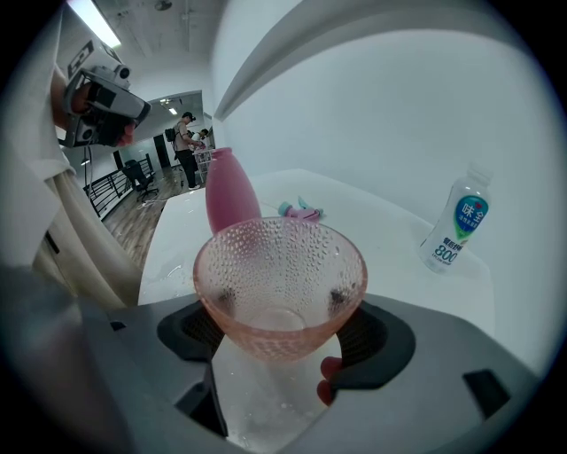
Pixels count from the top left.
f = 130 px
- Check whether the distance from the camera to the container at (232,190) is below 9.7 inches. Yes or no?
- Yes.
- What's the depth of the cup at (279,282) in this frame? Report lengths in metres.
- Approx. 0.10 metres.
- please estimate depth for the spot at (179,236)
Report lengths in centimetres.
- Approx. 25 centimetres.
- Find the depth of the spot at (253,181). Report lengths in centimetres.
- Approx. 50 centimetres.
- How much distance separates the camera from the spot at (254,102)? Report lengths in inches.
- Approx. 36 inches.
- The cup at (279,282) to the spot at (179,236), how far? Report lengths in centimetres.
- Approx. 26 centimetres.
